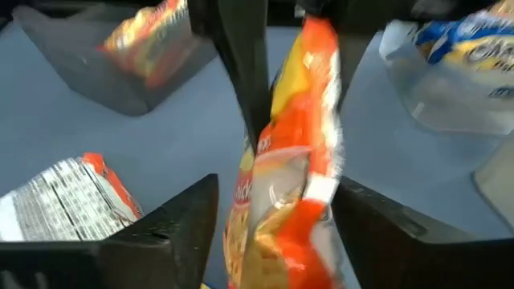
Input: How long is a straight line from the fingertips to the orange chicken-flavour Maruchan packet at (286, 257)?
Output: approx 3.4 cm
